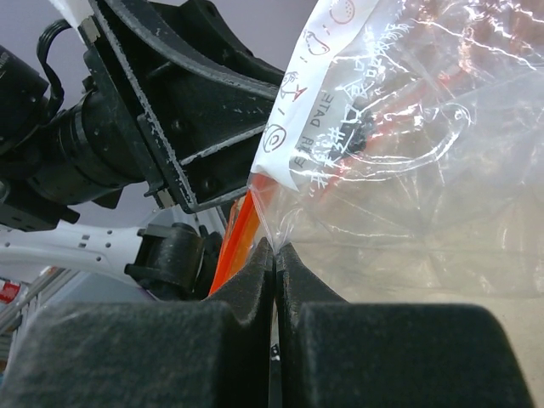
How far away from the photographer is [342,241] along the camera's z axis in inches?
5.86

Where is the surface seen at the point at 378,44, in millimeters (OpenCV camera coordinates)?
(43, -70, 142)

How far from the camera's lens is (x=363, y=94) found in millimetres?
138

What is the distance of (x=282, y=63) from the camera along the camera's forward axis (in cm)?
62.0

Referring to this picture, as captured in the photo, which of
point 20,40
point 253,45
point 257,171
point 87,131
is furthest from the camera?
point 253,45

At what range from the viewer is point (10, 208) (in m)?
0.216

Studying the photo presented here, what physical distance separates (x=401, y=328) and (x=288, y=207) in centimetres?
10.8

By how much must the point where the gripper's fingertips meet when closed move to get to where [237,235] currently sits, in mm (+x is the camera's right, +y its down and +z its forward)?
(-17, -4, 1)

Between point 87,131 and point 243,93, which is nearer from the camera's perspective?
point 243,93

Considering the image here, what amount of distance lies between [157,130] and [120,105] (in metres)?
0.023

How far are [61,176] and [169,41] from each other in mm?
122

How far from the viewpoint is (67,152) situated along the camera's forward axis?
0.631 feet

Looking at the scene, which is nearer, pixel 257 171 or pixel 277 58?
pixel 257 171

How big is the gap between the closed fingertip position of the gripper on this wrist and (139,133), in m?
0.081

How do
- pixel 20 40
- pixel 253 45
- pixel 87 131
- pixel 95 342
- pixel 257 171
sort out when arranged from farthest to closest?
pixel 253 45 → pixel 20 40 → pixel 87 131 → pixel 257 171 → pixel 95 342

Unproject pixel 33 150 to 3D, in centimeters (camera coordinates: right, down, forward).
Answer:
(-14.8, -3.5, 19.9)

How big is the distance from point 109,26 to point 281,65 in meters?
0.529

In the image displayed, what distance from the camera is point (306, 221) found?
14.2cm

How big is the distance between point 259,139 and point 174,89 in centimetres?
4.5

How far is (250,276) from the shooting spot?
97 millimetres

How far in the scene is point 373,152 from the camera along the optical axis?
0.477 feet

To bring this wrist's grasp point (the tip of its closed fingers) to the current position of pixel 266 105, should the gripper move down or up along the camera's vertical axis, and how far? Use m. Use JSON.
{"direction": "up", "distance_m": 0.059}

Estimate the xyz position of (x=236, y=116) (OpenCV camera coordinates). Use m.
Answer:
(-0.018, -0.041, 0.148)

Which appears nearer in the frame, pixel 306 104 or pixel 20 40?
pixel 306 104

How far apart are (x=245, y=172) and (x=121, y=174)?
87mm

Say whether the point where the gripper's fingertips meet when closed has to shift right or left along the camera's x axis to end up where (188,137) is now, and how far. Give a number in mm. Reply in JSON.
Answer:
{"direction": "left", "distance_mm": 40}

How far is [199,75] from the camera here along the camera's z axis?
5.38 inches
